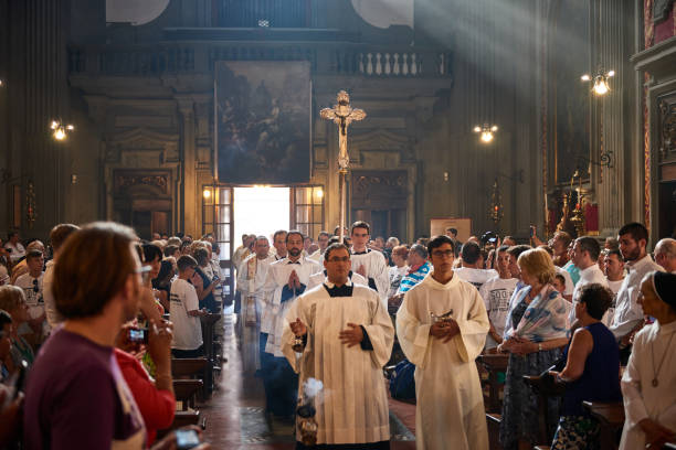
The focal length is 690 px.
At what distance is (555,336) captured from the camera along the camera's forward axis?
5.03 meters

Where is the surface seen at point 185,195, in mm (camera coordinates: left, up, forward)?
(4171, 798, 18703)

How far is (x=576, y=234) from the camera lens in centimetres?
1264

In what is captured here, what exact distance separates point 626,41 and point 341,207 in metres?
6.39

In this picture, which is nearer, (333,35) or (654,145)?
(654,145)

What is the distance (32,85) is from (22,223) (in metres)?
3.51

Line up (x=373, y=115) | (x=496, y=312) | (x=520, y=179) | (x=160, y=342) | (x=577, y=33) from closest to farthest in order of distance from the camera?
(x=160, y=342)
(x=496, y=312)
(x=577, y=33)
(x=520, y=179)
(x=373, y=115)

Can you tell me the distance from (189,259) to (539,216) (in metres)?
9.31

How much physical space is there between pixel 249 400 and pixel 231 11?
50.0 feet

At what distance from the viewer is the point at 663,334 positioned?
3396 mm

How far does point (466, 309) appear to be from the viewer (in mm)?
5066

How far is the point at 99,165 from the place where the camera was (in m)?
18.8

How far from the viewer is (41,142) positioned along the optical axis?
17266 mm

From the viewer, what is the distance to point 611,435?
380 centimetres

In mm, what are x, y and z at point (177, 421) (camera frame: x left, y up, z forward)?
(952, -1168, 4062)

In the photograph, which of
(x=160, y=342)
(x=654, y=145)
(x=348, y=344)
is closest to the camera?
(x=160, y=342)

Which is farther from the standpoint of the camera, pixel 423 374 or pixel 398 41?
pixel 398 41

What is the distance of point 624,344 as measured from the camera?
5301 mm

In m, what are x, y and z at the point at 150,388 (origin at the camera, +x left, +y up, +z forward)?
(0.69, -0.60, 2.53)

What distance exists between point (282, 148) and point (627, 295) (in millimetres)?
14063

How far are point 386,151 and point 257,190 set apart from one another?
3.76m

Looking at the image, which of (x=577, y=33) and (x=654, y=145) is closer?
(x=654, y=145)

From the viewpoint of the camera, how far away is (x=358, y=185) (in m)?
19.3
